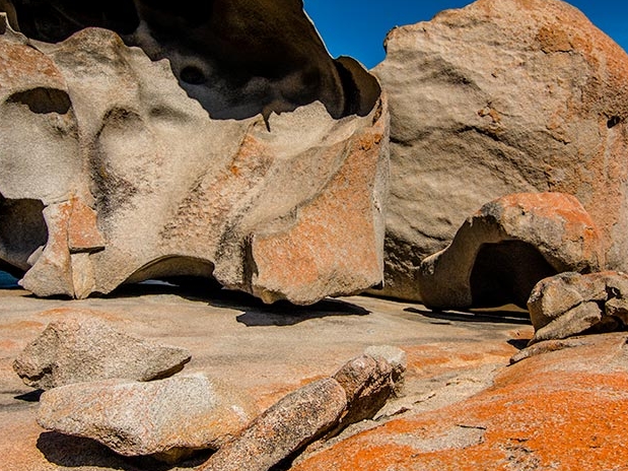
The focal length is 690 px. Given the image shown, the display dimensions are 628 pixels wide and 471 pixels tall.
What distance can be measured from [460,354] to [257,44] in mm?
4726

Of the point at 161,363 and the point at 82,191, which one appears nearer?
the point at 161,363

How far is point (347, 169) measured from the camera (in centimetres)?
724

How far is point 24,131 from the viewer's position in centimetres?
756

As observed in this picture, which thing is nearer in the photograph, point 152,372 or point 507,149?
point 152,372

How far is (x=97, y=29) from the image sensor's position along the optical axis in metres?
8.01

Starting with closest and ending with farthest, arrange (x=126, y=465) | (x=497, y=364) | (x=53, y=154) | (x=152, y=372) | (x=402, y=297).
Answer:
(x=126, y=465) < (x=152, y=372) < (x=497, y=364) < (x=53, y=154) < (x=402, y=297)

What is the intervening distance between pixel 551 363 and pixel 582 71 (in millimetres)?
5778

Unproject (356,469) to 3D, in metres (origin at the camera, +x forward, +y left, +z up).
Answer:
(2.53, -0.16, -0.86)

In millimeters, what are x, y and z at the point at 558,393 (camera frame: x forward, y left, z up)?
(3124, -1133, -730)

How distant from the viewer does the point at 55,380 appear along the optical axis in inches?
155

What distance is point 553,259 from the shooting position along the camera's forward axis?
23.1 feet

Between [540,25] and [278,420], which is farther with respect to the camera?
[540,25]

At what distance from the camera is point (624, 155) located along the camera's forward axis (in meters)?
8.98

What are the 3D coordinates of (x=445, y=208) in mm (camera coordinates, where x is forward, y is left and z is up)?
(8707, -1696, 345)

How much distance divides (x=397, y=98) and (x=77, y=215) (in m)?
4.26

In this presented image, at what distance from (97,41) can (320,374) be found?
5.27 meters

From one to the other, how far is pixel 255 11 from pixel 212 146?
1.66 metres

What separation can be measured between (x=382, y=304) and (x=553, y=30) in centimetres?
427

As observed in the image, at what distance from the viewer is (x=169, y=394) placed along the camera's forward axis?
322 centimetres

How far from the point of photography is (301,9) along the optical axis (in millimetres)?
7669

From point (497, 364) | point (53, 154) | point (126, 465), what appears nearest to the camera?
point (126, 465)

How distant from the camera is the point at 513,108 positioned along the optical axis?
28.6ft
